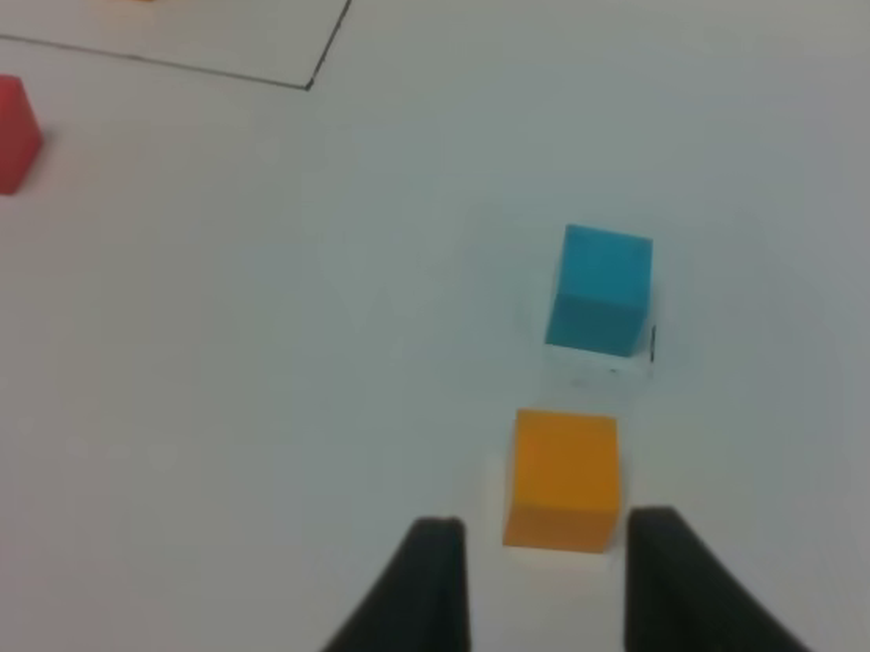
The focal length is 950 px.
The off-center distance of the blue cube at (603,291) from the gripper centerline is 1.9 inches to the right.
Taken left-right from the claw, the orange cube at (562,479) is located 1.0 inches to the right.
The along-axis distance from the fingertips to the blue cube at (603,291) works out to 11.2 inches.
Measured along the approach axis, the fingertips are short of the orange cube at (562,479) by 7.9 inches.
